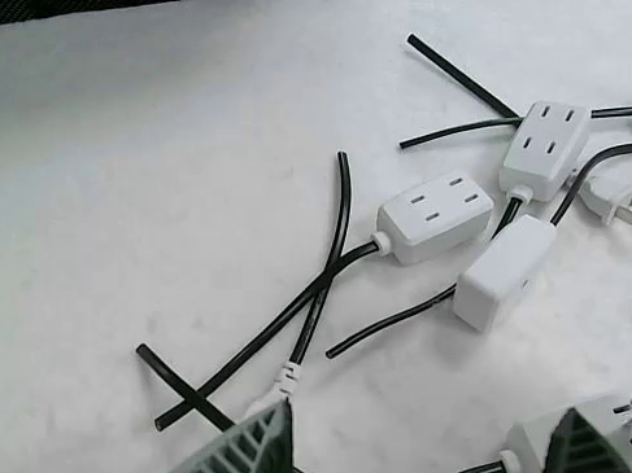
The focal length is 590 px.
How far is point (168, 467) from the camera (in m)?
0.210
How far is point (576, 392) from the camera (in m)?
0.218
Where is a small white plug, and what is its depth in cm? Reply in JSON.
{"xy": [609, 197], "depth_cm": 24.9}
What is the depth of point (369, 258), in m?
0.253
